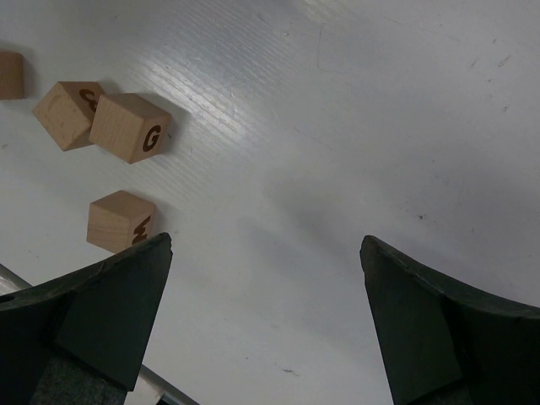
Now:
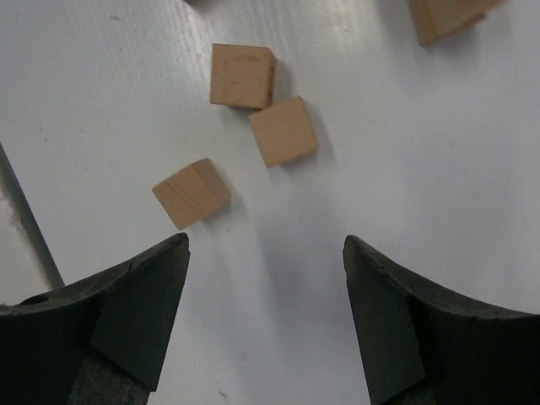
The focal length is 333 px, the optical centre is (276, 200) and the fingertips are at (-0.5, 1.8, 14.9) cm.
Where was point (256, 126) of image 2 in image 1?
[98, 141]
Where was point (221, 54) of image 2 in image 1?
[40, 113]
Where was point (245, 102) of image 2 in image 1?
[78, 131]
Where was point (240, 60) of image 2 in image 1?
[52, 105]
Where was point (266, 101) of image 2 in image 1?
[88, 119]
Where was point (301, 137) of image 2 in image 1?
[128, 123]
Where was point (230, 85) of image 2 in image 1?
[62, 128]
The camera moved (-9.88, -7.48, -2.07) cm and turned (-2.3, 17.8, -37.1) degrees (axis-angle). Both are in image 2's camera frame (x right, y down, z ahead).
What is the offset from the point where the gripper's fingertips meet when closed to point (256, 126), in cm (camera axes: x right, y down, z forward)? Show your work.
Match in image 1: (98, 141)
Lens distortion: small
Without the rotation = (98, 141) rotated by (2.3, -17.8, 37.1) degrees = (41, -43)
Disparity in x = 41 − 256 = -215 px
Pixels from centre = 41 − 276 = -235 px
Depth = (focal length × move right − pixels from centre × move ahead) ÷ disparity = (333 × (-9.88) − (-235) × (-2.07)) ÷ (-215) = (-3290.04 − 486.45) ÷ (-215) = -3776.49 ÷ (-215) = 17.6 cm
Right of the camera = (x − centre x) × depth ÷ focal length = (256 − 276) × 17.6 ÷ 333 = -1.1 cm
Down from the camera = (y − centre y) × depth ÷ focal length = (126 − 200) × 17.6 ÷ 333 = -3.9 cm
Offset = (right, down, depth) − fingertips = (-1.1, -3.9, 17.6) − (-0.5, 1.8, 14.9) = (-0.6, -5.7, 2.7) cm
Would closing now pinch that exact spot? no
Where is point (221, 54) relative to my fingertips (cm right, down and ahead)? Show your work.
Match in image 1: (40, 113)
Lens distortion: small
Without the rotation = (40, 113) rotated by (2.3, -17.8, 37.1) degrees = (-9, -133)
Disparity in x = -9 − 221 = -230 px
Pixels from centre = -9 − 276 = -285 px
Depth = (focal length × move right − pixels from centre × move ahead) ÷ disparity = (333 × (-9.88) − (-285) × (-2.07)) ÷ (-230) = (-3290.04 − 589.95) ÷ (-230) = -3879.99 ÷ (-230) = 16.9 cm
Right of the camera = (x − centre x) × depth ÷ focal length = (221 − 276) × 16.9 ÷ 333 = -2.8 cm
Down from the camera = (y − centre y) × depth ÷ focal length = (54 − 200) × 16.9 ÷ 333 = -7.4 cm
Offset = (right, down, depth) − fingertips = (-2.8, -7.4, 16.9) − (-0.5, 1.8, 14.9) = (-2.3, -9.2, 2.0) cm
Would closing now pinch that exact spot? no
